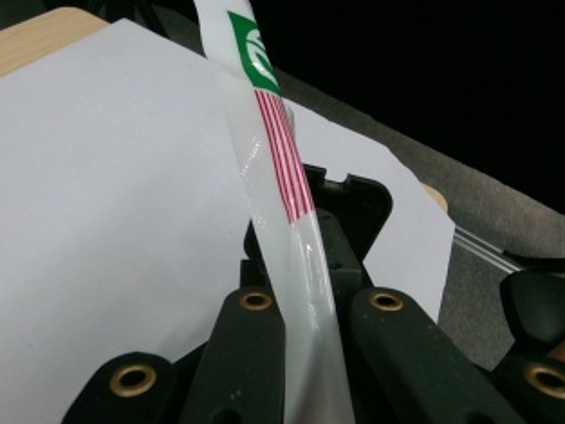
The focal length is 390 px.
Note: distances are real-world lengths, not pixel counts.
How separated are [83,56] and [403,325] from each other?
51.2 centimetres

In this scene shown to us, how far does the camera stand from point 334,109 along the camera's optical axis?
159.1cm

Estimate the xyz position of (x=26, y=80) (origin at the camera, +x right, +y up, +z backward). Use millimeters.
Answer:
(-279, 144, -409)

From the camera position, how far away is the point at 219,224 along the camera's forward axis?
36.4cm

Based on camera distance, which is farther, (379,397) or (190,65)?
(190,65)

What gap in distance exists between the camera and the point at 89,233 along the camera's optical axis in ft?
1.058

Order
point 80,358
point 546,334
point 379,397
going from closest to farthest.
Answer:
point 379,397, point 80,358, point 546,334

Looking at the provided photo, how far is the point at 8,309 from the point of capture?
26.9cm

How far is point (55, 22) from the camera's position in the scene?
1.689 ft

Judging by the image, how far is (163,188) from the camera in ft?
1.218

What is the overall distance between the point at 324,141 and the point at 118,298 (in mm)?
292

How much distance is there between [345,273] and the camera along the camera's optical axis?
0.284ft

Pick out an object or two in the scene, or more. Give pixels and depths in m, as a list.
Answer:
- lid [358, 206]: 0.217 m

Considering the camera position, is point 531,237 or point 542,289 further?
point 531,237

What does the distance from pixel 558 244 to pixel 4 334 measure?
1.733 m

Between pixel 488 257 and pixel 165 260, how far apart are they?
4.251 ft

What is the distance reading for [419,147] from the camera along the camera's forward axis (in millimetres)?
1631

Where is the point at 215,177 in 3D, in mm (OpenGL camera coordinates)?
(-68, 35, -397)
